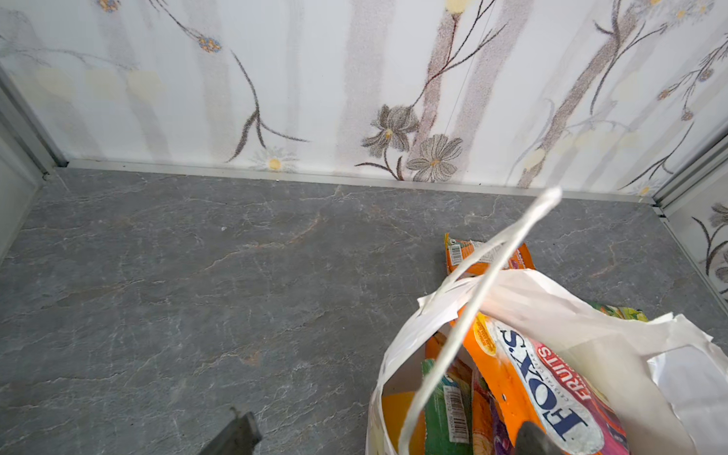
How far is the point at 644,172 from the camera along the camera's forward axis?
69.5 centimetres

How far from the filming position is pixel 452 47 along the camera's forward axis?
46.7 cm

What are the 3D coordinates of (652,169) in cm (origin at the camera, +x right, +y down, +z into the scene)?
(64.6, -11.9, 69.4)

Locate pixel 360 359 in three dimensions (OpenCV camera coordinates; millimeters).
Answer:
(-3, 156, 401)

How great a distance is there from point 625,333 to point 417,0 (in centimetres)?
41.0

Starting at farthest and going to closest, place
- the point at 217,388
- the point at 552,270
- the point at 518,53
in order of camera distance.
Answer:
the point at 552,270 > the point at 518,53 > the point at 217,388

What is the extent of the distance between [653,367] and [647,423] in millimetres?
41

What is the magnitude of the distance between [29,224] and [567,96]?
79.2 cm

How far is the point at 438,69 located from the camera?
0.488m

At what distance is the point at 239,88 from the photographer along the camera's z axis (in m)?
0.479

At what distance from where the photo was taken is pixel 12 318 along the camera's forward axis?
0.370 metres

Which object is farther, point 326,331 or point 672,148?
point 672,148

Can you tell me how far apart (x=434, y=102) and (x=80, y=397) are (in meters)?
0.559

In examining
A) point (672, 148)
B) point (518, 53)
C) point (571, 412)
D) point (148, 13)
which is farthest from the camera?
point (672, 148)

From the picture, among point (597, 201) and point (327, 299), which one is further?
point (597, 201)

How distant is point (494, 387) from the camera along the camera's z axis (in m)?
0.205

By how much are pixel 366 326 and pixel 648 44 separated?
1.920ft

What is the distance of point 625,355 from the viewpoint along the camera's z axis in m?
0.222

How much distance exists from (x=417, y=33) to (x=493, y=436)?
1.460 ft

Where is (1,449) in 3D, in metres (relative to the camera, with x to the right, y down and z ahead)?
(-0.326, 0.188, 0.306)

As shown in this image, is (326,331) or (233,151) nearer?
(326,331)

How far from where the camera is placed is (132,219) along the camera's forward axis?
463 mm

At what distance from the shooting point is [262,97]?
491mm
